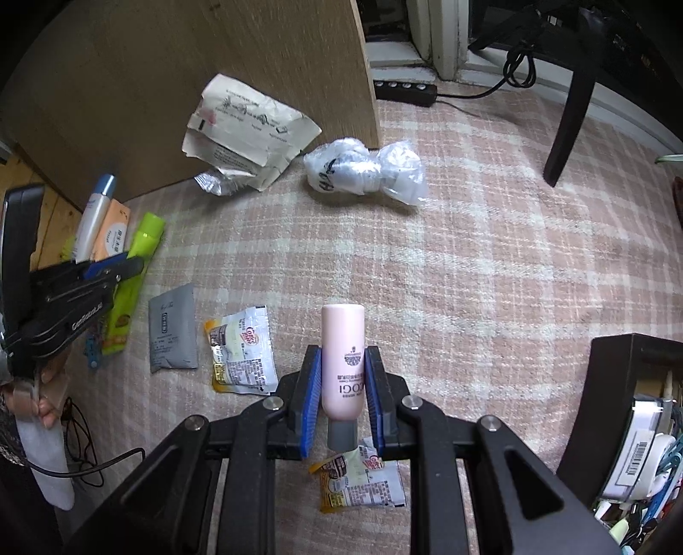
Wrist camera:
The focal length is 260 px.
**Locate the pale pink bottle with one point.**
(342, 354)

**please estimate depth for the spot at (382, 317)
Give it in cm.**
16.4 cm

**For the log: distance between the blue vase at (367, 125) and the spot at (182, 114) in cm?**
no blue vase in view

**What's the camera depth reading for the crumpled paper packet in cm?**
16.1 cm

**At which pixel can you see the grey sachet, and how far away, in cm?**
(173, 333), 19.5 cm

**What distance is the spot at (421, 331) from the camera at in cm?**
15.7 cm

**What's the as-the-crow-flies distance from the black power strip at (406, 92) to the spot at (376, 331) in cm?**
21.1 cm

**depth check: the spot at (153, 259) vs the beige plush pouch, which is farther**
not visible

